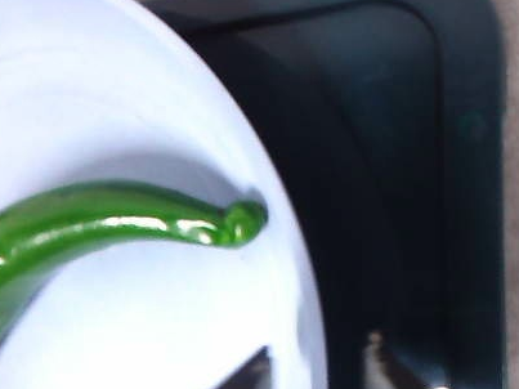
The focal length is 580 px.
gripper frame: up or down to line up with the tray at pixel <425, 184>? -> Move the gripper up.
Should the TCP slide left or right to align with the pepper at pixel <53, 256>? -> Going by the photo, left.
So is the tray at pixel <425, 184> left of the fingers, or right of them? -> It's right for the tray at pixel <425, 184>.
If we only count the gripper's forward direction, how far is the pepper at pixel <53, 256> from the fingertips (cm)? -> That'd be 2.9 cm.
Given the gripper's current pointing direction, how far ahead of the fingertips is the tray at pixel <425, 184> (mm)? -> That'd be 18 mm.
